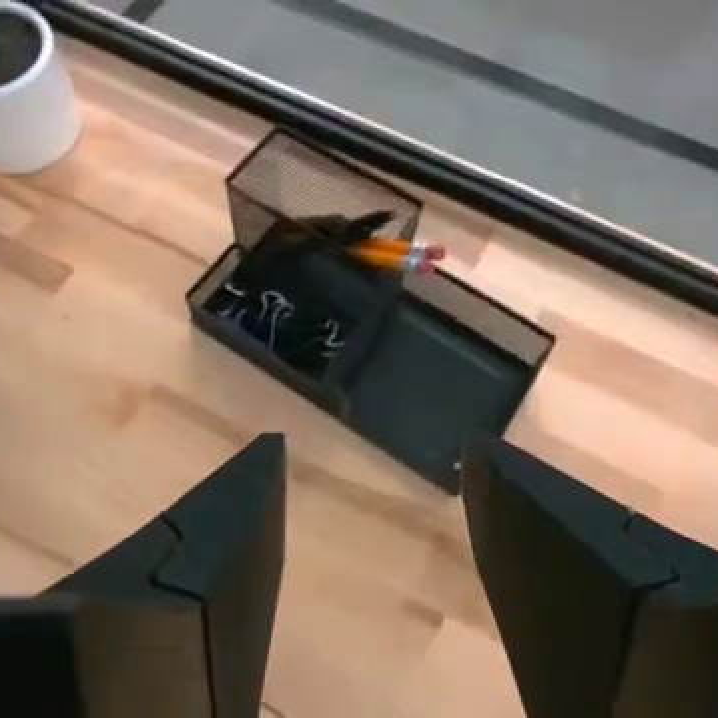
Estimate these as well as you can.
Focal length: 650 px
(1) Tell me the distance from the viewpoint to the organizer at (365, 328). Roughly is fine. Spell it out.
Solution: Forty-one centimetres
